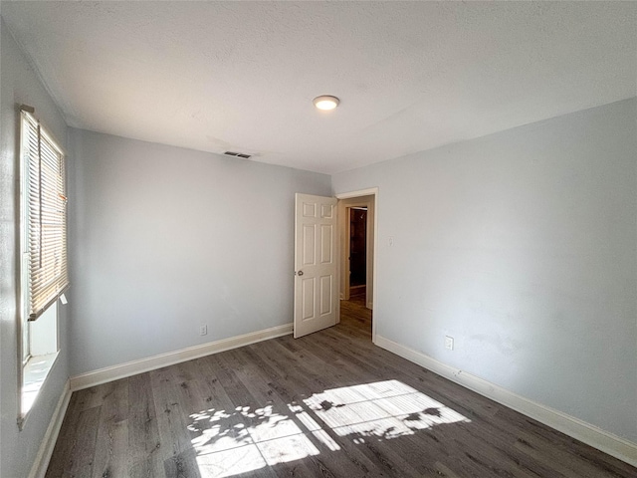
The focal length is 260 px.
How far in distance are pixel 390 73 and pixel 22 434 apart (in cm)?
275

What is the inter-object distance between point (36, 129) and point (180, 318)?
2.12 meters

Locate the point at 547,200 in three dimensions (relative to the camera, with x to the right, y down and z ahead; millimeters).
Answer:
(1825, -305, 2098)

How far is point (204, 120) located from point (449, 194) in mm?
2440

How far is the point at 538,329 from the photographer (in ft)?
7.05

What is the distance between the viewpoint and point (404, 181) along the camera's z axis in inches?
125

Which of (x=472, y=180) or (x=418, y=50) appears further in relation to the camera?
(x=472, y=180)

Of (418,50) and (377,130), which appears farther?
(377,130)

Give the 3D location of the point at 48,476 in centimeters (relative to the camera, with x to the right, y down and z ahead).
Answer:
(-162, 142, 158)

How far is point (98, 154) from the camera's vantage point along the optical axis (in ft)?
8.21

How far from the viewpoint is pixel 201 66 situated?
1.49m

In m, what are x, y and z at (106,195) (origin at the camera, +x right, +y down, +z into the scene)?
(-2.05, -0.42, 2.55)

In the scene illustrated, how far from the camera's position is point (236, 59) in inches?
56.0

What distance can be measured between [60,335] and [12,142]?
159 centimetres

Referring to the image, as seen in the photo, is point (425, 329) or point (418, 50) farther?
point (425, 329)

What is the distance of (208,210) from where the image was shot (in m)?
3.14

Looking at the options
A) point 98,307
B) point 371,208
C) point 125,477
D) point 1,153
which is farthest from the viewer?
point 371,208

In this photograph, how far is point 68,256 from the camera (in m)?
2.36

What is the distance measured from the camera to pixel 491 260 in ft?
8.00

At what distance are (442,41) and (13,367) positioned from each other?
2600 millimetres

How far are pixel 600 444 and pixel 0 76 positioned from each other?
4043 millimetres

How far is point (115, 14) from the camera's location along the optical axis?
114cm

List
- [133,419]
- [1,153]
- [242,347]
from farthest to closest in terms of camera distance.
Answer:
1. [242,347]
2. [133,419]
3. [1,153]
